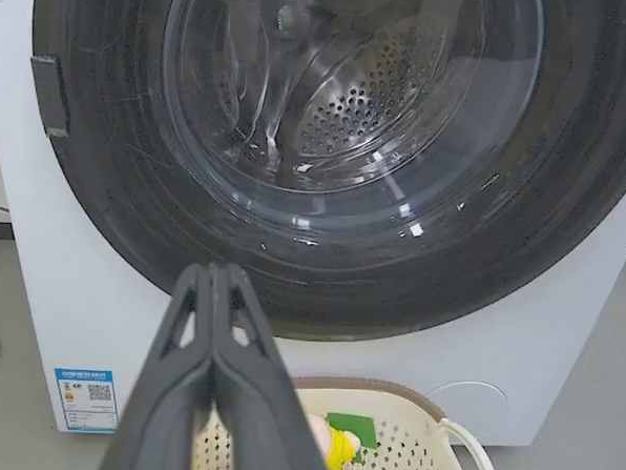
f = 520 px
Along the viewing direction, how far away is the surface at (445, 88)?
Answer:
19.3 inches
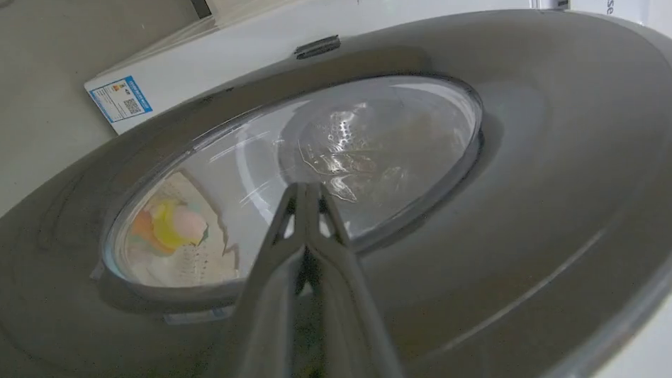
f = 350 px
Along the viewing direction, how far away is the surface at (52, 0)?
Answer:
21.5 inches
